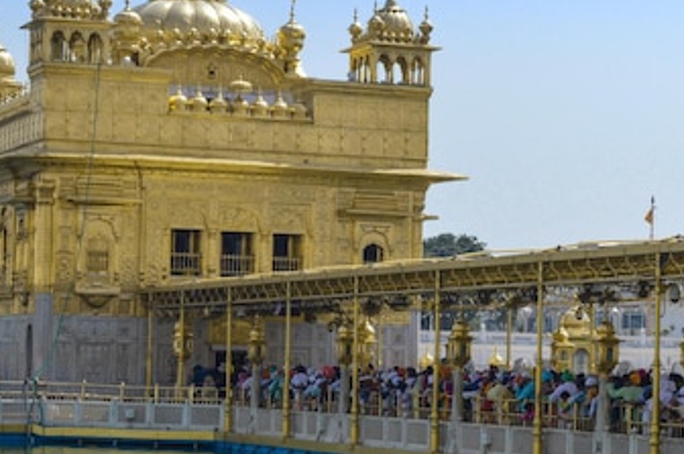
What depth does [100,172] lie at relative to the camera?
51563mm

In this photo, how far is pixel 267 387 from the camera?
143ft

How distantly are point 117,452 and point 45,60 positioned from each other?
43.2 ft

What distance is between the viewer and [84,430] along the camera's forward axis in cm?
4374

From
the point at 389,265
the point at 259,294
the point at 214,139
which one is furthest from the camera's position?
the point at 214,139

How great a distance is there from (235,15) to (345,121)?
4617mm

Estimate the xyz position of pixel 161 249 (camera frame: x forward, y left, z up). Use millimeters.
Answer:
(52336, 4092, -512)

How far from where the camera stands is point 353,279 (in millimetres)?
39678

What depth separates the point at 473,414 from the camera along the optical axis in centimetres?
3594

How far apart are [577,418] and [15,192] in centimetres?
2315

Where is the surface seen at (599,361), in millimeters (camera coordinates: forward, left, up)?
(31149, -3515, -1834)

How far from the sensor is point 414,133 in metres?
55.1

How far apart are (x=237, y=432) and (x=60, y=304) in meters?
9.64

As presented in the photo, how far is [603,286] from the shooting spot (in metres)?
35.1

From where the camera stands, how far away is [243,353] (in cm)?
5310

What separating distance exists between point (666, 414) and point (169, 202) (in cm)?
2407

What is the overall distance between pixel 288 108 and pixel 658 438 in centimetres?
2588

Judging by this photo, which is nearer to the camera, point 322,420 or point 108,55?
point 322,420

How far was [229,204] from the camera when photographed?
174ft

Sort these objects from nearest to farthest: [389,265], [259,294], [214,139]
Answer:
1. [389,265]
2. [259,294]
3. [214,139]

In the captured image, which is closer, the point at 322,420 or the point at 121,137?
the point at 322,420

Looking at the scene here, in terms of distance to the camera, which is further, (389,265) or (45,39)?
(45,39)

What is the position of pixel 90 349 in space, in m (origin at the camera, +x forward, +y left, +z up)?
(51.50, 5.62, -2.74)
